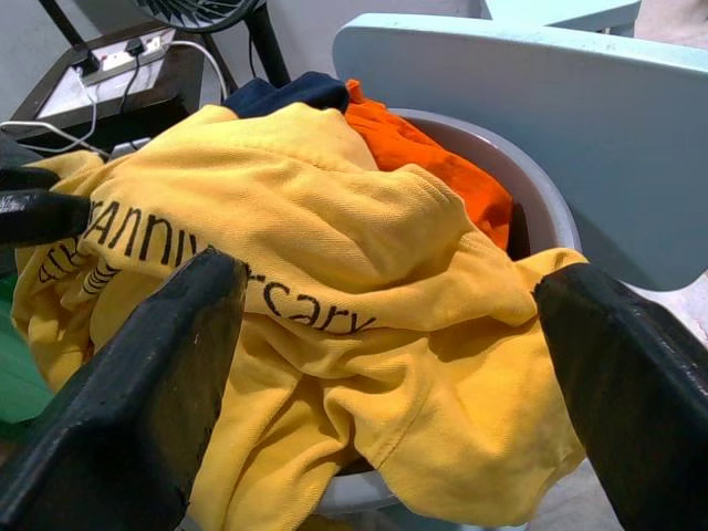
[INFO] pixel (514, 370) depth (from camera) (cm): 22
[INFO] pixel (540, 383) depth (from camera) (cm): 22
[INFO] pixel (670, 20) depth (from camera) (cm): 133
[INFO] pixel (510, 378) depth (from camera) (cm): 22
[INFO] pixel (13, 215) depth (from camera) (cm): 19
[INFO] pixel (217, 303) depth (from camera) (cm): 8
